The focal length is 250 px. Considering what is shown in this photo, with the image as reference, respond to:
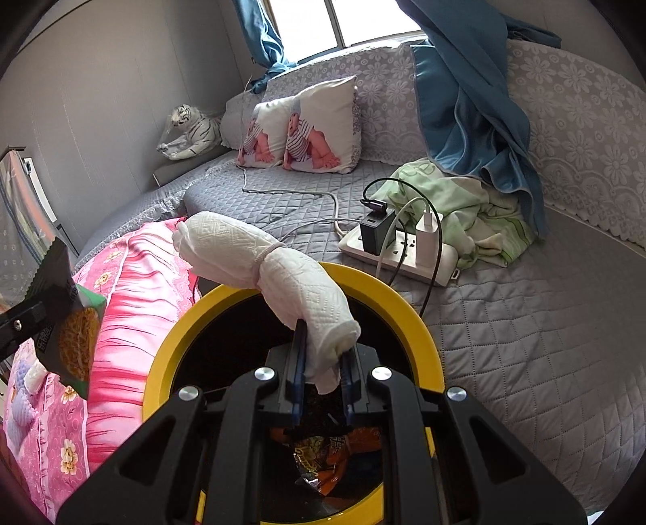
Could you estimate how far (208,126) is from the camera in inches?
70.80

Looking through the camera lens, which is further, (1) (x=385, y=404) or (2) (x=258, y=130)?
(2) (x=258, y=130)

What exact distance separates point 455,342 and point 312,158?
79.1 centimetres

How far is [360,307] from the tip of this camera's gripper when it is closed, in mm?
110

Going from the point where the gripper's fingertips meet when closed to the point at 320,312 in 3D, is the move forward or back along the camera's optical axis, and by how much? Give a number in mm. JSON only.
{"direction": "back", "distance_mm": 33}

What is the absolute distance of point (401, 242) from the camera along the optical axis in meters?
0.392

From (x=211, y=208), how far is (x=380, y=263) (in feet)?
2.224

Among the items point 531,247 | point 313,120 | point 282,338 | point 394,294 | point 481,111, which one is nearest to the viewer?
point 394,294

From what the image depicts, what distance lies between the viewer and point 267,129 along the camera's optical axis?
105.8 centimetres

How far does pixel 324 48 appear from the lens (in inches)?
48.83

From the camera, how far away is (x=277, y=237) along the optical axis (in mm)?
538

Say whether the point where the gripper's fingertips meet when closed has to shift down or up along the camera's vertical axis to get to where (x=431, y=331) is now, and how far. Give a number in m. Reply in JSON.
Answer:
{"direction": "down", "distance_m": 0.049}

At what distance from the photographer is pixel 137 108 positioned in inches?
56.86

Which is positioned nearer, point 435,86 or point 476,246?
point 476,246

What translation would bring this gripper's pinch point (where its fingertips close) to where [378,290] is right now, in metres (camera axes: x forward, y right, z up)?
(0.087, 0.048, 0.011)

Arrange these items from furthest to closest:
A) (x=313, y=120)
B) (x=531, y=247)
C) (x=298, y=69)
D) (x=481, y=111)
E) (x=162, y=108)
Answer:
(x=162, y=108) > (x=298, y=69) > (x=313, y=120) > (x=481, y=111) > (x=531, y=247)

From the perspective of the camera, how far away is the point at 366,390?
7.3 cm

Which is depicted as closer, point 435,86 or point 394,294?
point 394,294

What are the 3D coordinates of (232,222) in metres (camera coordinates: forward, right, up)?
(0.151, -0.058, 0.026)

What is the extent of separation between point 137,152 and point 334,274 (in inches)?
95.62

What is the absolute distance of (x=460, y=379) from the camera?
219mm

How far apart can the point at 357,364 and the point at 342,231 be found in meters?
0.423

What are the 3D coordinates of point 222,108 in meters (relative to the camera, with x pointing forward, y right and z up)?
(1.976, -0.999, 1.526)

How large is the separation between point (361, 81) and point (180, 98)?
193.8 centimetres

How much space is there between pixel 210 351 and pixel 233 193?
0.754m

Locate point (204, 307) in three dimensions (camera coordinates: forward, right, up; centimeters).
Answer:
(25.3, -13.2, -5.0)

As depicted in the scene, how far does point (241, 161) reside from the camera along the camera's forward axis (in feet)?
3.996
